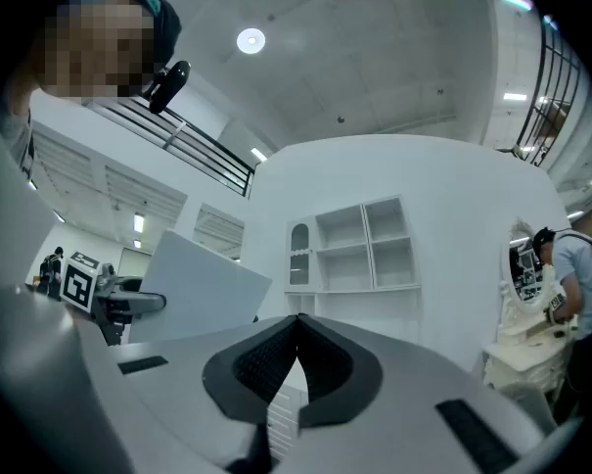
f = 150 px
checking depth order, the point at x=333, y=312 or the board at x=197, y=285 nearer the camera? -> board at x=197, y=285
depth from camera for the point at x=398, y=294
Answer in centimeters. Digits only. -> 90.0
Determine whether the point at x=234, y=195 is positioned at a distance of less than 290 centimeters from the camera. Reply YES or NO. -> YES
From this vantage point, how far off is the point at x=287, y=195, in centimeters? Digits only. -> 190.4
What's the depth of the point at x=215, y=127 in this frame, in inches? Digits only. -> 96.5
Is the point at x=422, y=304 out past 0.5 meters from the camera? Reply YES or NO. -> YES
